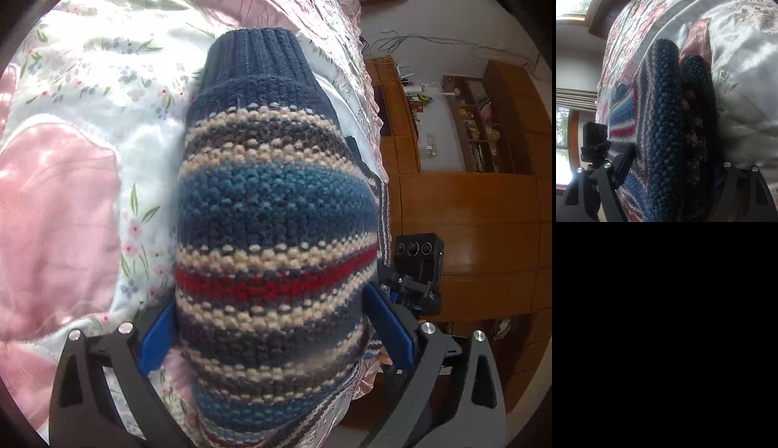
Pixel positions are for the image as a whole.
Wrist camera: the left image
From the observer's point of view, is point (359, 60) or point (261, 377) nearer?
point (261, 377)

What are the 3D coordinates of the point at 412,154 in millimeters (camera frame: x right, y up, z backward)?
(1021, 554, -1312)

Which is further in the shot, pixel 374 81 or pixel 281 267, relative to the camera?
pixel 374 81

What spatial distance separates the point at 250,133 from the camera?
66mm

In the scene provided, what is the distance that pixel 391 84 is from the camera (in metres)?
1.33

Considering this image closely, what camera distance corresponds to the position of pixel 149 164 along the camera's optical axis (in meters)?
0.07

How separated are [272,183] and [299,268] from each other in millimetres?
29

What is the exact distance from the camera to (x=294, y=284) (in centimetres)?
6.8

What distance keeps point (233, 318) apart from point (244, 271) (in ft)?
0.06

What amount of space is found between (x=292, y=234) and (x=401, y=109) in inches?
74.34

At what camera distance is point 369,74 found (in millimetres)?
1410

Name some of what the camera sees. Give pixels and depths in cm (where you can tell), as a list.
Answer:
- shelf [483,138]
- folded knit sweater [276,221]: 6.6 cm
- floral satin bedspread [69,207]

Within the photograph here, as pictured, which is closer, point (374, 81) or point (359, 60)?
point (359, 60)

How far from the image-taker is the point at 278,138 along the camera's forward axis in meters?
0.07

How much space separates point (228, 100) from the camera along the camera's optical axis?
0.222 ft

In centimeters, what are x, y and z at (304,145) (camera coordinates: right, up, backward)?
(1.0, 2.9, -7.1)

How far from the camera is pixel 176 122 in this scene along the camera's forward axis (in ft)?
0.25

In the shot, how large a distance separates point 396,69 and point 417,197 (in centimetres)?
120.8
